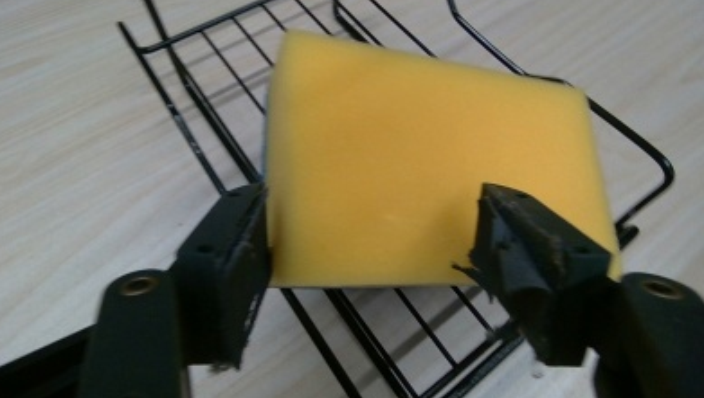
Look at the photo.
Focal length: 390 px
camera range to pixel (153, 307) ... 0.060 m
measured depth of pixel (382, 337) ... 0.170 m
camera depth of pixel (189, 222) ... 0.185 m
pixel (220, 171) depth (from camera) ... 0.197 m
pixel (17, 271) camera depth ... 0.171 m
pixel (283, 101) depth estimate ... 0.103 m
